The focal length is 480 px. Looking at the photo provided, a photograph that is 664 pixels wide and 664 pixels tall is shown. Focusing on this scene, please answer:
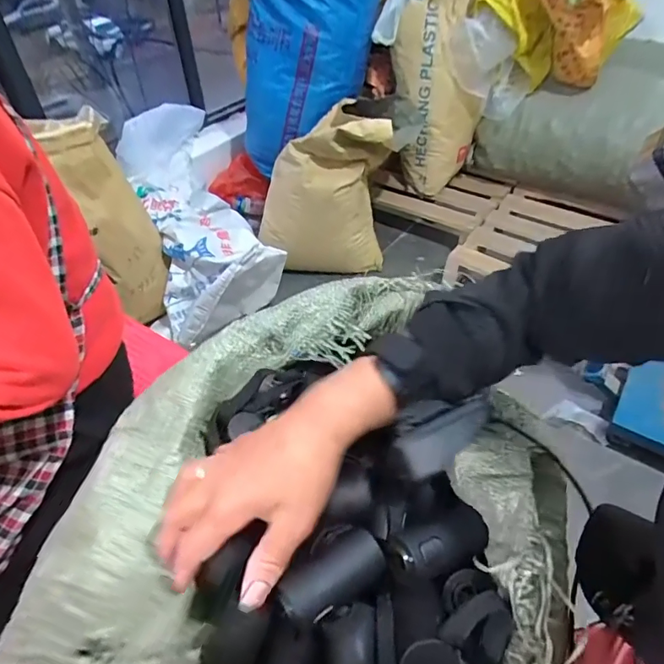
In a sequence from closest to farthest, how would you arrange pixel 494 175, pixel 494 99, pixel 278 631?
pixel 278 631
pixel 494 99
pixel 494 175

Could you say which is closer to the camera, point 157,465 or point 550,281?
point 550,281

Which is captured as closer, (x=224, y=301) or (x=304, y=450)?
(x=304, y=450)

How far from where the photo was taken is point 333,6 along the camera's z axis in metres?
1.416

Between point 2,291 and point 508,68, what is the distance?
156.2 centimetres

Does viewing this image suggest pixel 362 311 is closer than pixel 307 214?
Yes

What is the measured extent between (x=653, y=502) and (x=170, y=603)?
3.645ft

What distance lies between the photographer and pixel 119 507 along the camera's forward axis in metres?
0.341

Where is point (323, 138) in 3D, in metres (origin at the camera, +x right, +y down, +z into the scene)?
(-0.023, -0.550, 1.353)

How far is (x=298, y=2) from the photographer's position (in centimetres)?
140.1

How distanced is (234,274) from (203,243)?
0.179 metres

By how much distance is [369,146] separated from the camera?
1327 millimetres

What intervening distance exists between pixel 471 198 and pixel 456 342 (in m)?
1.614

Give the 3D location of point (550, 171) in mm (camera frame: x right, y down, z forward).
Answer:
(715, -525, 1563)

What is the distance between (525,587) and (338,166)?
1354 mm

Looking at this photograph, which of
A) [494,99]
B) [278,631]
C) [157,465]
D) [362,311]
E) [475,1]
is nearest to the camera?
[278,631]

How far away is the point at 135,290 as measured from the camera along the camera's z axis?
53.87 inches

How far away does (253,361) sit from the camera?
0.396 meters

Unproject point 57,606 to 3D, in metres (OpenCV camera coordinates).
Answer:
(-0.171, 0.171, 0.298)

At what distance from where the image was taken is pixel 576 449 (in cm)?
114.4

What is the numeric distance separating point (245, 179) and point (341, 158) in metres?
0.584

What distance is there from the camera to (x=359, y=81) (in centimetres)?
157.6

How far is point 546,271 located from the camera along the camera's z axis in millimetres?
290
